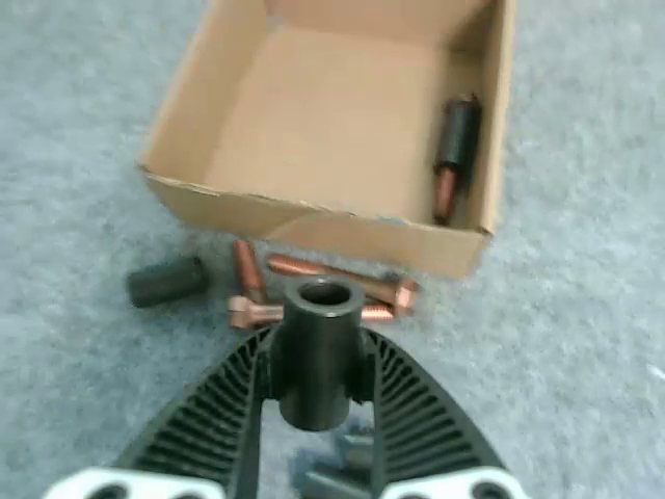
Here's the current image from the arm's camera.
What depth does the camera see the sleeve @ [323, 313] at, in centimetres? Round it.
Around 10 cm.
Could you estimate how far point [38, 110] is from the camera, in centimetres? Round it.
Looks like 29 cm.
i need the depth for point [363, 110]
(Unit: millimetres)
Looks like 279 mm.
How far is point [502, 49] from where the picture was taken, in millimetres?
Its depth is about 228 mm.
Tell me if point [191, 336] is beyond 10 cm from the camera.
yes
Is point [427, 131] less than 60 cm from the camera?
yes
